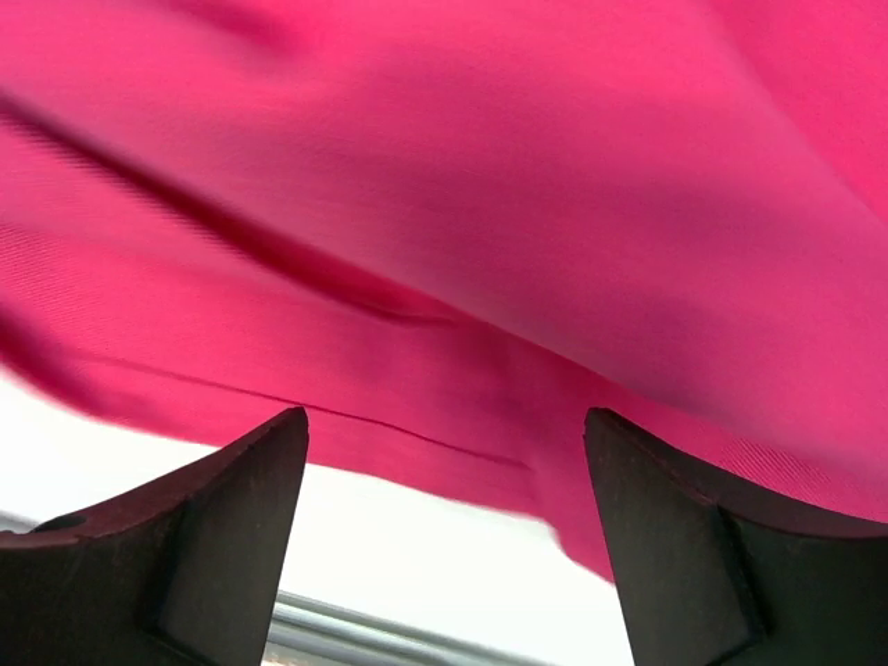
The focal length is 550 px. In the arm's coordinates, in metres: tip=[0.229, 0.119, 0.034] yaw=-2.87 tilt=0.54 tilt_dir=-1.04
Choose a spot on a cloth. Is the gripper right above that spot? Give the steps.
Cloth: at (458, 225)
Where the gripper would land: (463, 363)
Error right in the picture ≈ 0.000 m
Error up in the picture ≈ 0.049 m
Picture right, in the arm's axes = (cos(yaw), sin(yaw)) = (cos(-2.87), sin(-2.87)) = (-0.963, -0.268)
Picture up, in the arm's axes = (-sin(yaw), cos(yaw)) = (0.268, -0.963)
Move = error right × picture right + error up × picture up = 0.000 × (-0.963, -0.268) + 0.049 × (0.268, -0.963) = (0.013, -0.047) m
New position = tip + move = (0.229, 0.119) + (0.013, -0.047) = (0.242, 0.072) m
Distance to move = √(0.013² + (-0.047)²) = 0.049 m
Lined up (within 0.02 m)? 0.049 ≥ 0.02, so no
